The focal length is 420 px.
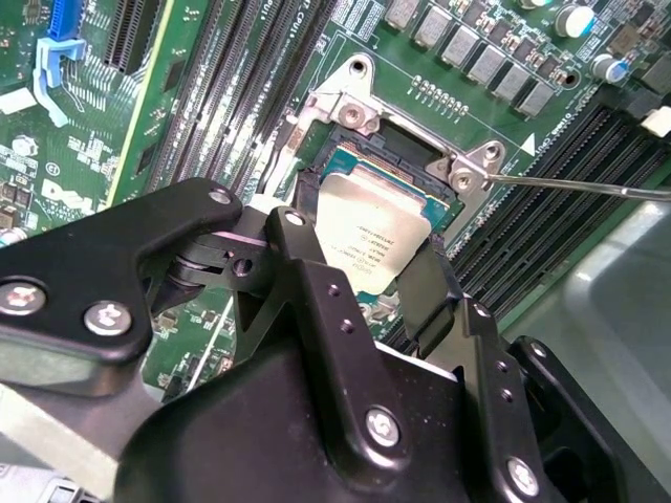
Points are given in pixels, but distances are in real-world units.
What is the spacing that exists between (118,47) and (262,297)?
88 mm

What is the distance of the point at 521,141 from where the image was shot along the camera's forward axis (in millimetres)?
146

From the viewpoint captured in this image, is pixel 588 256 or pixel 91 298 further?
pixel 588 256

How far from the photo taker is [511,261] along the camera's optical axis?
0.17 m

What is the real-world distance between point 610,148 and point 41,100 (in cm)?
18.8

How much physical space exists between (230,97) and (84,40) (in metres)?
0.05

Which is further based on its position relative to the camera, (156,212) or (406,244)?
(406,244)

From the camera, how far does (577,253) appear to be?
0.556 ft

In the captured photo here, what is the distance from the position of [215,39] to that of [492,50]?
0.09 meters

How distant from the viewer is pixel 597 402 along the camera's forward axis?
0.14 metres

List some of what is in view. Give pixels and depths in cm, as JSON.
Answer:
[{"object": "cpu", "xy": [372, 224], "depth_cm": 14.7}]

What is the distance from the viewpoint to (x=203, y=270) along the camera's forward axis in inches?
4.10

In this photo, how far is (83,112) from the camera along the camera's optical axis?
144 mm

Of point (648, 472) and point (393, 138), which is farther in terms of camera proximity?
point (393, 138)

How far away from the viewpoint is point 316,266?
0.291ft

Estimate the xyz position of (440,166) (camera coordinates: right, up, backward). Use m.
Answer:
(0.038, 0.030, -0.149)

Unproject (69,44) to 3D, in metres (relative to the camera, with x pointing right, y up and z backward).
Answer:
(-0.081, 0.063, -0.125)

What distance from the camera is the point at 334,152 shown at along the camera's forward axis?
0.463 ft
